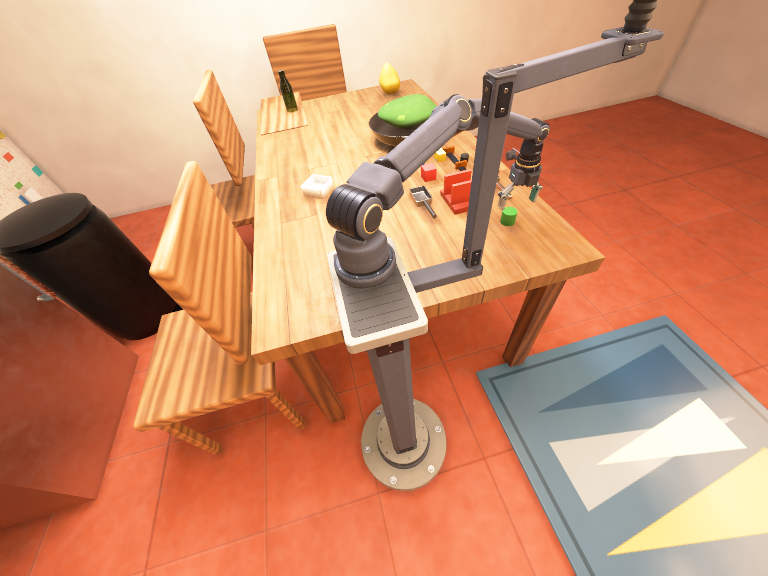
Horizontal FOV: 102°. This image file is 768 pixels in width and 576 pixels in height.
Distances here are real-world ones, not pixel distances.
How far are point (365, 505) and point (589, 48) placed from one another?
146.6 centimetres

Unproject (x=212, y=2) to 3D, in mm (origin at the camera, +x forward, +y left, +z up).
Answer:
(1986, 1093, 1820)

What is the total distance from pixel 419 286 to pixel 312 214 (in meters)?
0.715

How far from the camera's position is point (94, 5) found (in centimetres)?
187.0

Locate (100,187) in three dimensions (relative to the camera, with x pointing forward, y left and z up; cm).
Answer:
(258.6, 235.3, 83.4)

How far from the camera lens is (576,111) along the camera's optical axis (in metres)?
3.203

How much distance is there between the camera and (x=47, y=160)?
2.361 meters

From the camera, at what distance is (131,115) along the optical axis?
2.295 meters

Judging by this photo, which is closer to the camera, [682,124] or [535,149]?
[535,149]

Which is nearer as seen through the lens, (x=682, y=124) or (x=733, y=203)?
(x=733, y=203)

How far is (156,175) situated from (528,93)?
341.3 cm

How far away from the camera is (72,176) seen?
8.131 feet

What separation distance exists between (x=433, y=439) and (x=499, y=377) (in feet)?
1.427

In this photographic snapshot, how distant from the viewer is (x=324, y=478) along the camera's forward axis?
4.244 feet

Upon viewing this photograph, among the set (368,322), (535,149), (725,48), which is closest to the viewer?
(368,322)

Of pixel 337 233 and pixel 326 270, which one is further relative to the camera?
pixel 326 270

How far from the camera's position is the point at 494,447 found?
130.6cm

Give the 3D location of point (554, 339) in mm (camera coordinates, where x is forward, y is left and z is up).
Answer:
(1598, -874, -264)

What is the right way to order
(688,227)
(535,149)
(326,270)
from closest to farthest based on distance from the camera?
(535,149) → (326,270) → (688,227)

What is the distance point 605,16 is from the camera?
2.629 m

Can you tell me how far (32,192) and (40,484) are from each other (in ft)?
7.207

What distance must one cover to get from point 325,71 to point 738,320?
2.837m

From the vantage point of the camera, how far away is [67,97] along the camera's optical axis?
2.135 m
